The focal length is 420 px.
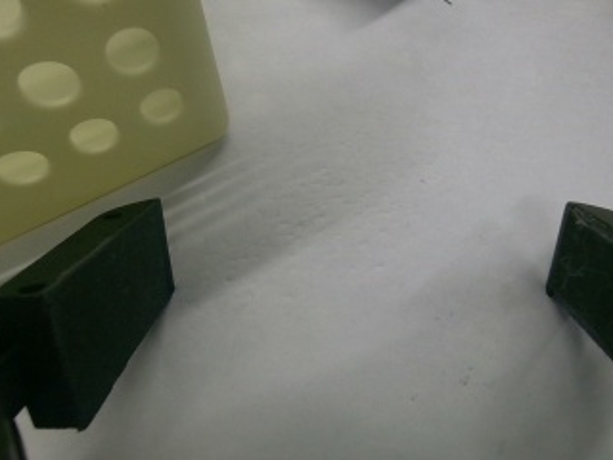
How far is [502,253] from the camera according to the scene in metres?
0.099

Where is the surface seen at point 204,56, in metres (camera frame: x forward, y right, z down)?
(0.091, -0.022, -0.037)

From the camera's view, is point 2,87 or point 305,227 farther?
point 305,227

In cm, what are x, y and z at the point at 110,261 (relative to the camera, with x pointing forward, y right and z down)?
(7.2, -3.3, 0.5)

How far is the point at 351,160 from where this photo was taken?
0.112 metres

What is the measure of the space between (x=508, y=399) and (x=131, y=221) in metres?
0.084

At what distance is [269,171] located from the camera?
0.365ft

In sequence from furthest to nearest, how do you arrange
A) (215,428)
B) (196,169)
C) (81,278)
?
(196,169), (215,428), (81,278)

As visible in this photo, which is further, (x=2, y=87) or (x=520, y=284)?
(x=520, y=284)

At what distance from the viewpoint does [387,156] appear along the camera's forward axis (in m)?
0.112

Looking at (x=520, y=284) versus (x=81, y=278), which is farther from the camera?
(x=520, y=284)

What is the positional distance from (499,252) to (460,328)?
2.2cm

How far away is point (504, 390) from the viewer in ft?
0.282

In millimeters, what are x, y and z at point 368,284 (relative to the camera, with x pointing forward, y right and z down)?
(97, 15, 13)

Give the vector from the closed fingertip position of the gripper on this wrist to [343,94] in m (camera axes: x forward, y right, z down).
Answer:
(0.010, -0.006, -0.042)

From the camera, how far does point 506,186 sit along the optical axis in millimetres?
107

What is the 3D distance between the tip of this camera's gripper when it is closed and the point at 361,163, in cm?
2.0

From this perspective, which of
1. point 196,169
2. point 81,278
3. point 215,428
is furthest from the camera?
point 196,169

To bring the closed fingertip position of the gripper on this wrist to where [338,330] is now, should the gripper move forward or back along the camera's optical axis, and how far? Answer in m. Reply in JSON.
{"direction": "back", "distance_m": 0.017}

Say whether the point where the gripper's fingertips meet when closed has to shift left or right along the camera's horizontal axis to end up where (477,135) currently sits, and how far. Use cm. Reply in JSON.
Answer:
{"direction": "right", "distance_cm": 3.1}

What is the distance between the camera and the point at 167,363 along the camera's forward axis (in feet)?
0.304

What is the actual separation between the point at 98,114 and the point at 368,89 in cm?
7.2

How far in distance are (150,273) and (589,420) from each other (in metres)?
0.095

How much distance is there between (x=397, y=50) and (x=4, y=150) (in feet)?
0.345

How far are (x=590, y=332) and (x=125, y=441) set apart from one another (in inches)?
3.71

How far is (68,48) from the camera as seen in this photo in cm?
7.3

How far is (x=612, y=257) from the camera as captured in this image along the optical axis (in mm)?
68
